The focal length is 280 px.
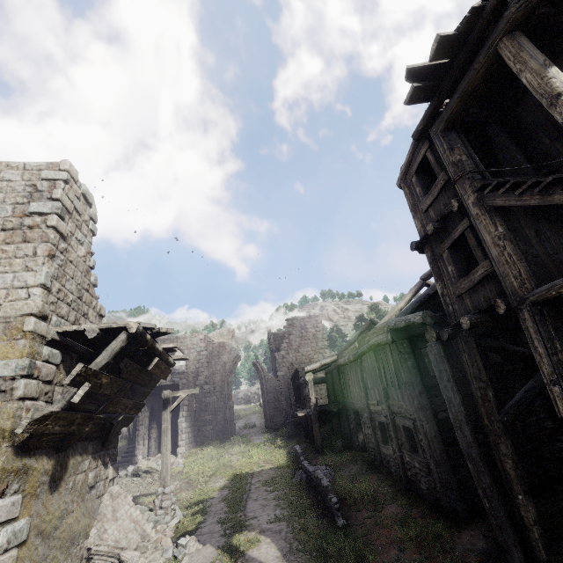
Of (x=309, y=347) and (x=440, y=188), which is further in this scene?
(x=309, y=347)

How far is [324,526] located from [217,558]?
316cm

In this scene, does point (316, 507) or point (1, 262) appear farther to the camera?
point (316, 507)

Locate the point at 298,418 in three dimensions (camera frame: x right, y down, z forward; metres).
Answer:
(1.59, 12.65, 26.03)

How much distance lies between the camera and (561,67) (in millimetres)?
6527

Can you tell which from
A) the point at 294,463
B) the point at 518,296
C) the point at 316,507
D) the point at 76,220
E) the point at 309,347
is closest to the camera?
the point at 518,296

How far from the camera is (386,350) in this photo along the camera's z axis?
1130cm

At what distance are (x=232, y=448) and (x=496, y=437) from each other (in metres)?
18.4

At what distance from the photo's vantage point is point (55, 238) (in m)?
7.40

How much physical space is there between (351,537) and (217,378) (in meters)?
24.1

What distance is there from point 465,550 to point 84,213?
13860 mm

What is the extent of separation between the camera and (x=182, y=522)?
10.5m

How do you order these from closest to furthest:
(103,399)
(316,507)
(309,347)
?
(103,399), (316,507), (309,347)

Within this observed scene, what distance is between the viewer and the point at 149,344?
828 centimetres

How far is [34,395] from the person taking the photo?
605 cm

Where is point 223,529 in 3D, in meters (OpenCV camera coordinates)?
(-1.93, 8.17, 9.29)

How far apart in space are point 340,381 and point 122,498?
1304cm

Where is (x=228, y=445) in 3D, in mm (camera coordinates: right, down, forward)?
(-4295, 13241, 22719)

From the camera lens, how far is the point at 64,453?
7027 mm

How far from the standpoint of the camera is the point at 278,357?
1202 inches

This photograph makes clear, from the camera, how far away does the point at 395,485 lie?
10.8m

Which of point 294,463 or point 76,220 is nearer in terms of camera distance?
point 76,220

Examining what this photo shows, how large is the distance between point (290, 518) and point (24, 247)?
36.1ft
